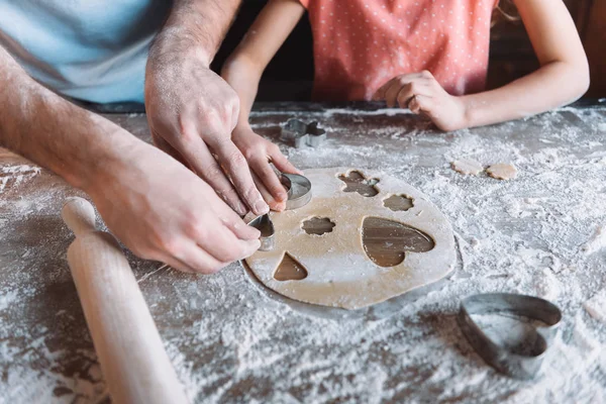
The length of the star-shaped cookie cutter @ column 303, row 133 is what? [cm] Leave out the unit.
5.6
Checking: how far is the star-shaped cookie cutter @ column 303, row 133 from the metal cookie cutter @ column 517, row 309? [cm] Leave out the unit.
39.0
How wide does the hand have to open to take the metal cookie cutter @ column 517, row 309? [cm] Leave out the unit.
7.9
